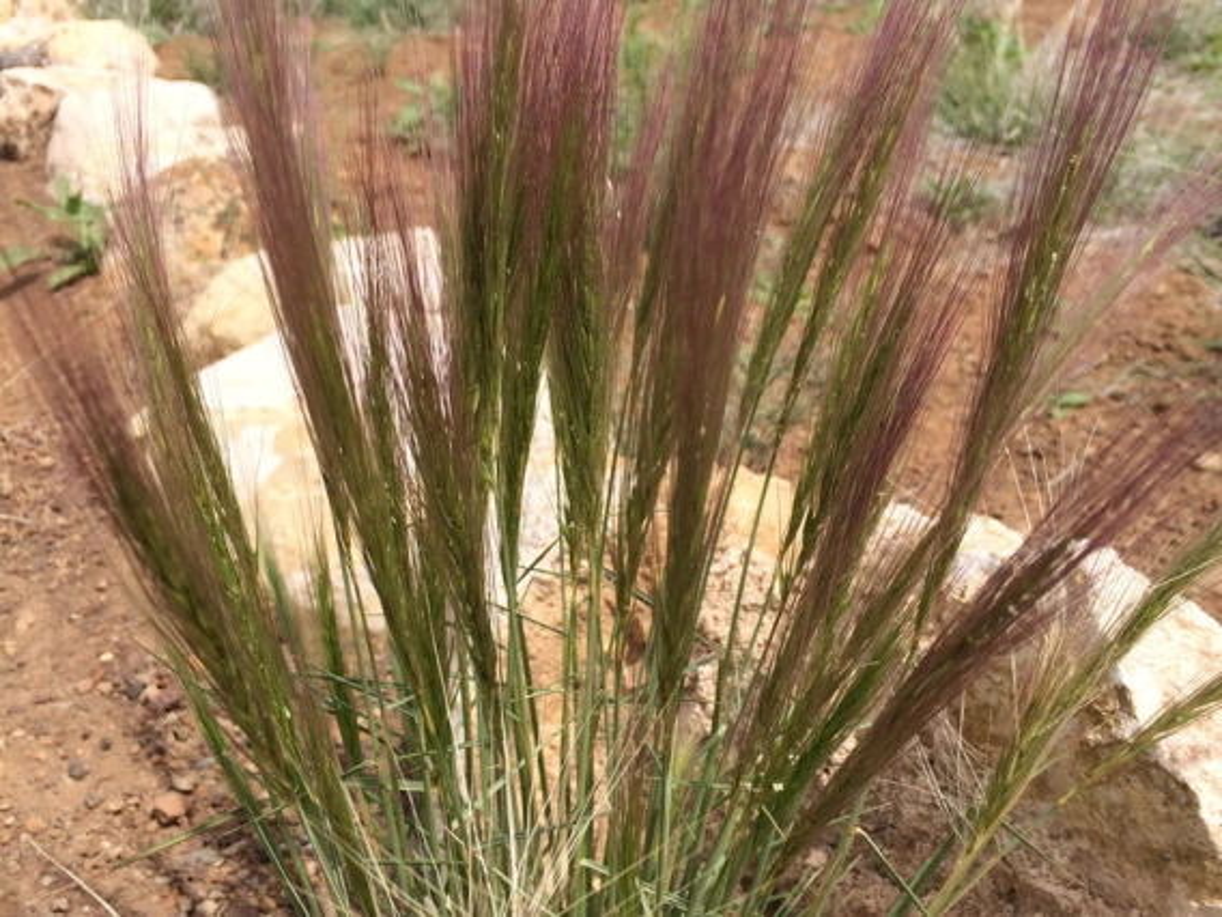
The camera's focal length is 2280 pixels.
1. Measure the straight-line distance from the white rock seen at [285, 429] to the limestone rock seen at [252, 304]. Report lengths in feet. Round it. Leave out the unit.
1
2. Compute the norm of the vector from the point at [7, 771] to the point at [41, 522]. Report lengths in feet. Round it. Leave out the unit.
1
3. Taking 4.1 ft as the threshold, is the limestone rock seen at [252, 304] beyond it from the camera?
yes
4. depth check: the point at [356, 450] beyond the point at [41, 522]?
no
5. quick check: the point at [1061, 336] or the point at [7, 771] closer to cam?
point at [1061, 336]
